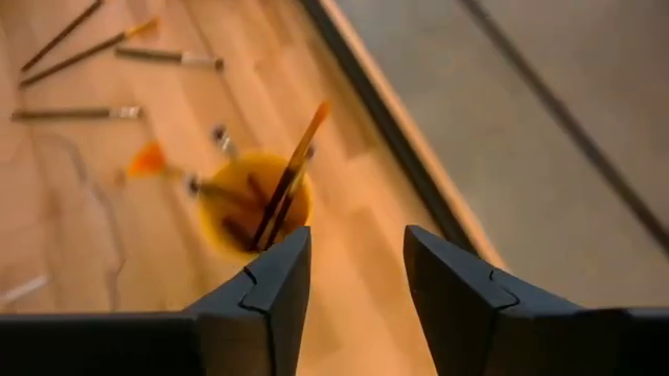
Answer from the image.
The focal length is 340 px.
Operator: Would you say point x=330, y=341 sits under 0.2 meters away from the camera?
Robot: No.
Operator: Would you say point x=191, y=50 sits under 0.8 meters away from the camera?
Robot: Yes.
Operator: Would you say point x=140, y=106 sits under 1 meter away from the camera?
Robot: Yes.
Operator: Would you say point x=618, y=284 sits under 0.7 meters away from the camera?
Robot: No.
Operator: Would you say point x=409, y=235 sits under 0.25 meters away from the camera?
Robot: Yes.
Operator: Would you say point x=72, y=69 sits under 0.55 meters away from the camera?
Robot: Yes.
